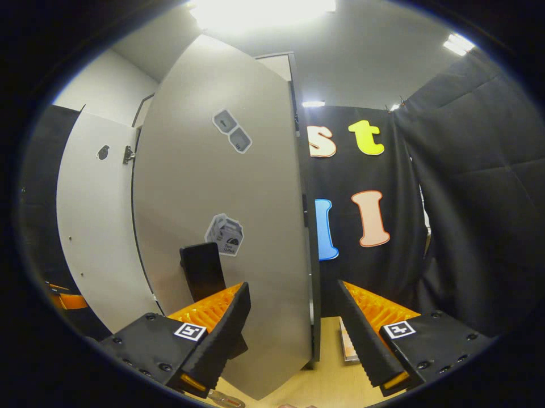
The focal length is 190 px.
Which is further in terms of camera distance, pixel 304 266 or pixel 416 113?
pixel 416 113

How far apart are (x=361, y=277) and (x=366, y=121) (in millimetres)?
1009

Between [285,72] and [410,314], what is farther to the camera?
[285,72]

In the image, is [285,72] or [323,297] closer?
[285,72]

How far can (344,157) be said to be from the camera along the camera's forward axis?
86.0 cm

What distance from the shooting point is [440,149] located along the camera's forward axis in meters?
0.509

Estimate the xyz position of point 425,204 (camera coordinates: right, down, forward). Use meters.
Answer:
(0.769, -0.001, 0.684)

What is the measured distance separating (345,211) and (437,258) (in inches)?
22.69

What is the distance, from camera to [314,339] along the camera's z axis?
0.284 m

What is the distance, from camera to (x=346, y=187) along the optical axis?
829mm

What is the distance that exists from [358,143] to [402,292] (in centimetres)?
97.1

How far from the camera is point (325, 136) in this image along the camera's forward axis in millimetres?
882

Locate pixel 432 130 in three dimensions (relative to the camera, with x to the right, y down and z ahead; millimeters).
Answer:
(723, -401, 527)

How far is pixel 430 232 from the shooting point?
676 mm

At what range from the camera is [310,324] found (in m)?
0.290

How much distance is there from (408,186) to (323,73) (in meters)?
1.134

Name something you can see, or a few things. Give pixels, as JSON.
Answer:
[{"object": "dark rectangular handle", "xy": [204, 271]}]

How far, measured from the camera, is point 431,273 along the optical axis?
0.594 meters
